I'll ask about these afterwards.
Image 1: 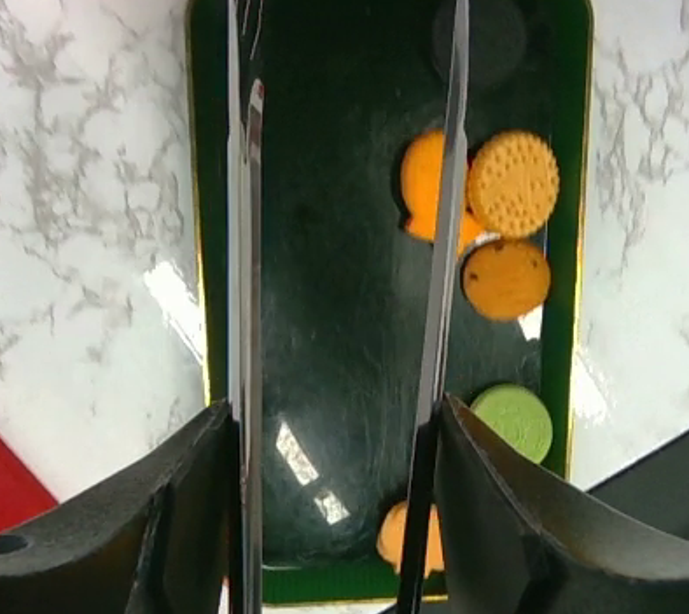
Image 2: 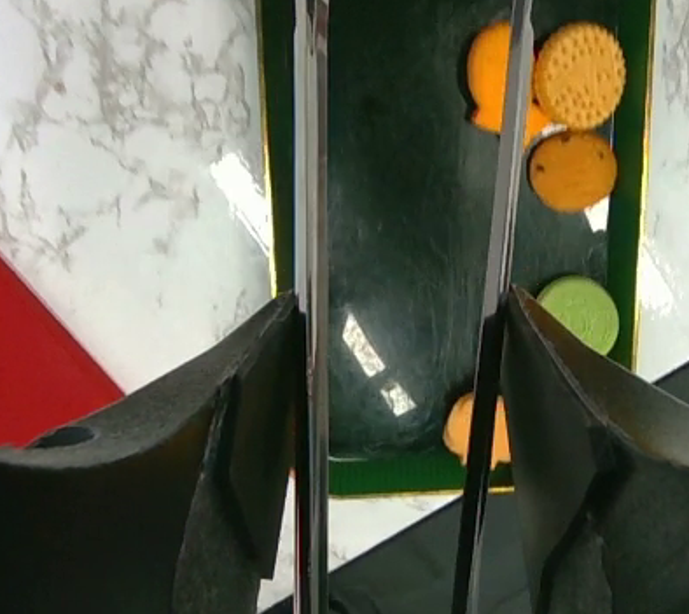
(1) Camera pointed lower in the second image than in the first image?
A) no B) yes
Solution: B
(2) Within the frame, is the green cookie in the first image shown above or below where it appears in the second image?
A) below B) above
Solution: A
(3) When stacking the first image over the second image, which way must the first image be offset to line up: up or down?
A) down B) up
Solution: B
